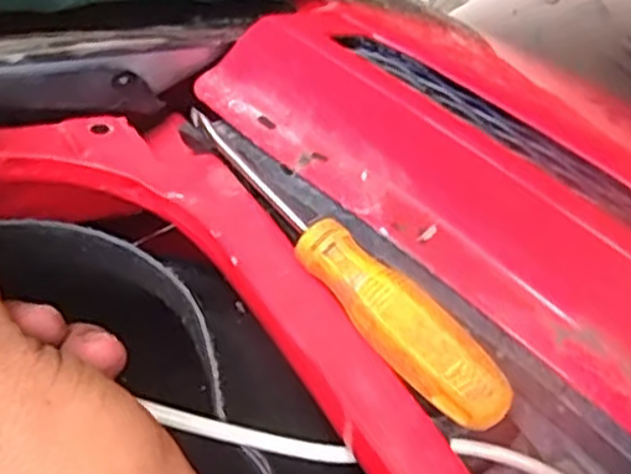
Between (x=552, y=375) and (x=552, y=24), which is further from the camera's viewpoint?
(x=552, y=24)

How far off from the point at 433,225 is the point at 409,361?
0.06 meters

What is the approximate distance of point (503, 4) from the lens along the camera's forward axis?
577mm

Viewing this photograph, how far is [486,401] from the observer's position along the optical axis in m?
0.25

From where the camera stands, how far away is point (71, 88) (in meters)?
0.32

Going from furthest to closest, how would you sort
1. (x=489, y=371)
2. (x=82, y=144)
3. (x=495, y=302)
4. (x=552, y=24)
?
(x=552, y=24) > (x=82, y=144) > (x=495, y=302) > (x=489, y=371)

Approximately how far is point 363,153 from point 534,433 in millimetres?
122

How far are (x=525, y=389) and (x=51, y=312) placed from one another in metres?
0.15

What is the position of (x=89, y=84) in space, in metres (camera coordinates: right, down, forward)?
(-0.090, -0.061, 0.319)

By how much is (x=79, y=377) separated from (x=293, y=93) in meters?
0.19

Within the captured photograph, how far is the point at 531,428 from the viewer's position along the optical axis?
27.4cm

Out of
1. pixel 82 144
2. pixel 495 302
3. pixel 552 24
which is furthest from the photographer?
pixel 552 24

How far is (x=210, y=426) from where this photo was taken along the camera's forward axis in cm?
24.4

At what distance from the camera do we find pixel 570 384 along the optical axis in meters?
0.27

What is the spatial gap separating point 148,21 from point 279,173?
0.08 m

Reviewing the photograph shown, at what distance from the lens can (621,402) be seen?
0.850 ft

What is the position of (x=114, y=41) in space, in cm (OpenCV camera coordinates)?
(-7.9, -7.7, 31.5)

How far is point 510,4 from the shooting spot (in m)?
0.57

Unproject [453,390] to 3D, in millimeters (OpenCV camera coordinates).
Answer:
(43, 48, 251)

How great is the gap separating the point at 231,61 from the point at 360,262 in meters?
0.12

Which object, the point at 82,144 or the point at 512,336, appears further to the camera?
the point at 82,144

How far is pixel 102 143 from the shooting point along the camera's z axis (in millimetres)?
318

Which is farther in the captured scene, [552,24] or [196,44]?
[552,24]
